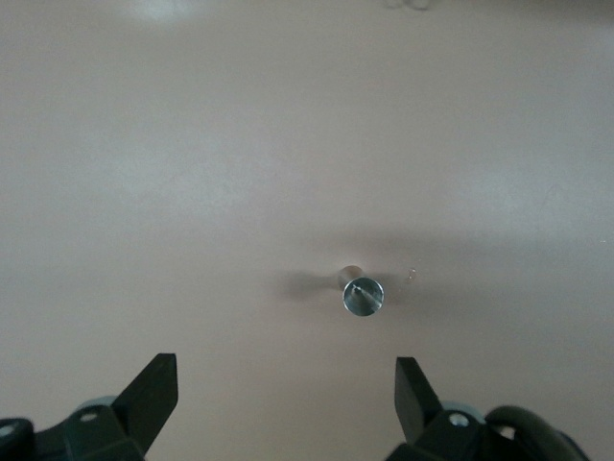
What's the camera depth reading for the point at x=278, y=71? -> 21.1 inches
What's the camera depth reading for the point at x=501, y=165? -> 21.7 inches
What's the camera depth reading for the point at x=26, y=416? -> 22.3 inches
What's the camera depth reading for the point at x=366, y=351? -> 22.3 inches
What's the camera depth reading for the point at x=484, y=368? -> 22.5 inches
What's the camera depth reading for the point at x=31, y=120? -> 21.1 inches
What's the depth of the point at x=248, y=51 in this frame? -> 21.0 inches
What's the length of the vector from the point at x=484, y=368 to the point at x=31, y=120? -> 30.4 inches
